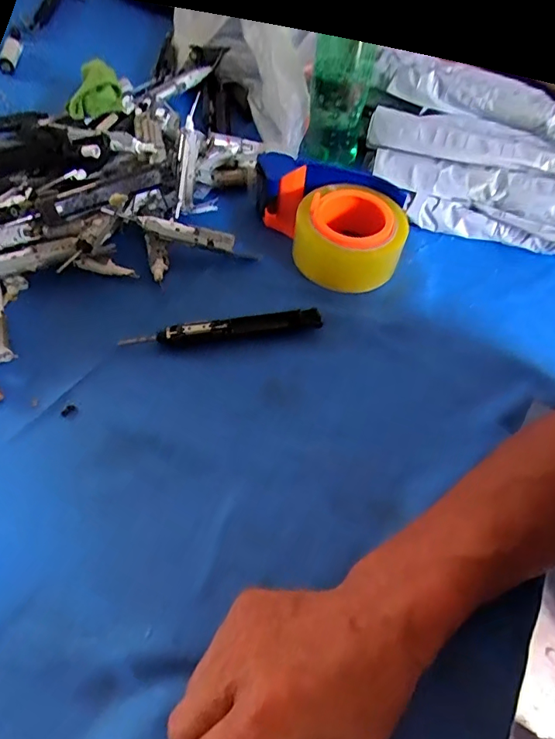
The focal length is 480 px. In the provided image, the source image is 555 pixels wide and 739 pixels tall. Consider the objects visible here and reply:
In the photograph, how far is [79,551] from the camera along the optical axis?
30.7 centimetres

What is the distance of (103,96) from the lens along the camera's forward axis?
0.54m

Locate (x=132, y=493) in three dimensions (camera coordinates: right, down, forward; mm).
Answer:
(-100, 86, 330)

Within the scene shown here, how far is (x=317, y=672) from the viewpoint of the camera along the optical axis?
218 millimetres

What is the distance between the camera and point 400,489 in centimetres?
34.8

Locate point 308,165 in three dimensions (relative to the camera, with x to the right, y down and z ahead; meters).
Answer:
(0.031, -0.200, 0.470)

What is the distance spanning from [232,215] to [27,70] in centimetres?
42.1

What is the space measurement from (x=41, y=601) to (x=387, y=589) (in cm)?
20.5

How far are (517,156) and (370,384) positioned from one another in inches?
11.34

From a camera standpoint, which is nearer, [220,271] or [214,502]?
[214,502]

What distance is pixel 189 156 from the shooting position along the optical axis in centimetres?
48.7

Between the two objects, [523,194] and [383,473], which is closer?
[383,473]

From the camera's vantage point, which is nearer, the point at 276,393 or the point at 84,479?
the point at 84,479

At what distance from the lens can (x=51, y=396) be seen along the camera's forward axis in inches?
14.63

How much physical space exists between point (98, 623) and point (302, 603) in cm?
12.6

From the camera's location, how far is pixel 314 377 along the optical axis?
15.27 inches

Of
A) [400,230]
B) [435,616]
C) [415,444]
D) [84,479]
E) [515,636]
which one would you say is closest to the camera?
[435,616]

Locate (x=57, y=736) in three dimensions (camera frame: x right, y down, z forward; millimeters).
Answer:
(-116, 193, 252)

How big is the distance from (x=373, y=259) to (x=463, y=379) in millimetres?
130

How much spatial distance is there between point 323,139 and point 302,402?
334mm

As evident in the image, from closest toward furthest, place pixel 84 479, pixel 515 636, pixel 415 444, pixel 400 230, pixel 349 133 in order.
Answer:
1. pixel 515 636
2. pixel 84 479
3. pixel 415 444
4. pixel 400 230
5. pixel 349 133

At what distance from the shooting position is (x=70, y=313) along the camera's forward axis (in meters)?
0.41

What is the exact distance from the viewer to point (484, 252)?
49.9 cm
